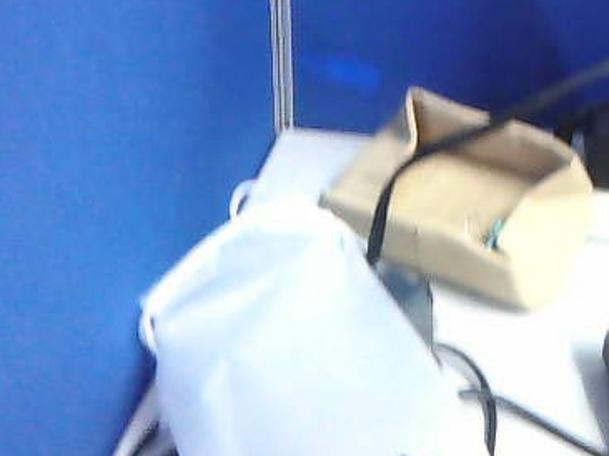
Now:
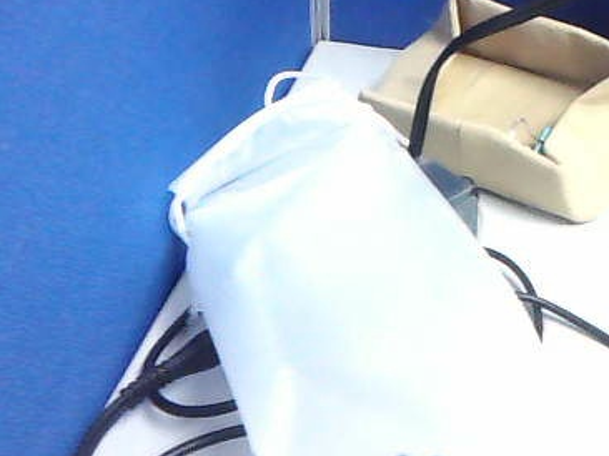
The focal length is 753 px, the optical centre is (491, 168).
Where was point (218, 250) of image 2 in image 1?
[186, 370]
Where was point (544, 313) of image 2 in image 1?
[498, 407]
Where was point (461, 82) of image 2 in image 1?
[420, 176]
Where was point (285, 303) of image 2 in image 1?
[249, 423]
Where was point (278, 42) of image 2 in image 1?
[243, 140]
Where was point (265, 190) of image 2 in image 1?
[230, 302]
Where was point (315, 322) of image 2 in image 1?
[277, 441]
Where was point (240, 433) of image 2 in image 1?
out of view
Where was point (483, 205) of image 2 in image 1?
[440, 297]
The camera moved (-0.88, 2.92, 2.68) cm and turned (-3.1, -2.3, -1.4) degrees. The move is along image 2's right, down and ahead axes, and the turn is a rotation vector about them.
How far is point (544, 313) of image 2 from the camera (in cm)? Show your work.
Same point in image 1: (498, 407)
Lens distortion: small
Without the rotation = (498, 407) rotated by (3.1, 2.3, 1.4) degrees = (523, 364)
Parallax in y = 364 - 313 = 51 px
Pixels from centre = 364 - 168 = 196 px
Depth = (focal length × move down - pixels from centre × move ahead) / parallax = (753 × 2.92 - 196 × 2.68) / 51 = (2198.76 - 525.28) / 51 = 1673.48 / 51 = 32.8 cm
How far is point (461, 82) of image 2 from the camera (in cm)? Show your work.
Same point in image 1: (420, 176)
Lens distortion: small
Without the rotation = (420, 176) rotated by (3.1, 2.3, 1.4) degrees = (451, 134)
Parallax in y = 134 - 82 = 52 px
Pixels from centre = 134 - 168 = -34 px
Depth = (focal length × move down - pixels from centre × move ahead) / parallax = (753 × 2.92 - (-34) × 2.68) / 52 = (2198.76 - (-91.12)) / 52 = 2289.88 / 52 = 44.0 cm
